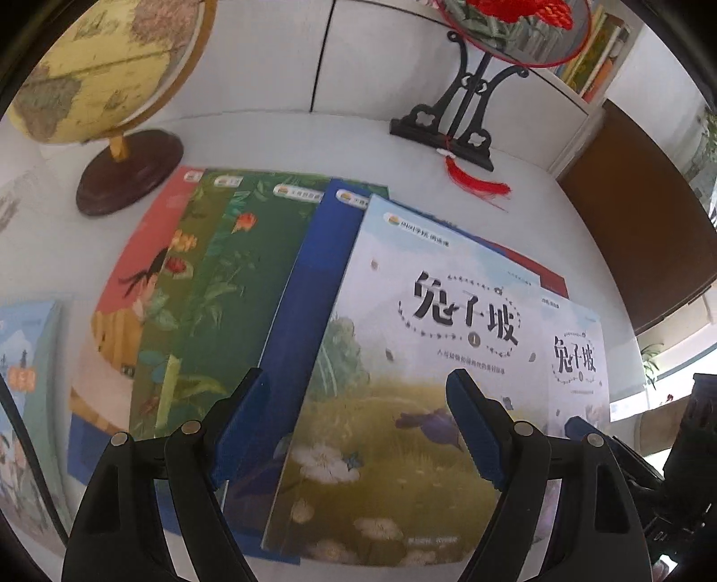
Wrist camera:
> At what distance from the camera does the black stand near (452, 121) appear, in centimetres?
29.6 centimetres.
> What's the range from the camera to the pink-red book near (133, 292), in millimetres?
140 millimetres.
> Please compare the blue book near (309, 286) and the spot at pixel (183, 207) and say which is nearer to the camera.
The blue book near (309, 286).
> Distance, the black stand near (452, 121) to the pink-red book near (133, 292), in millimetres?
395 millimetres.
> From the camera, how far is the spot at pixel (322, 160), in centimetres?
25.5 centimetres.
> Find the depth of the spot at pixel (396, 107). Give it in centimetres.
31.5 centimetres.
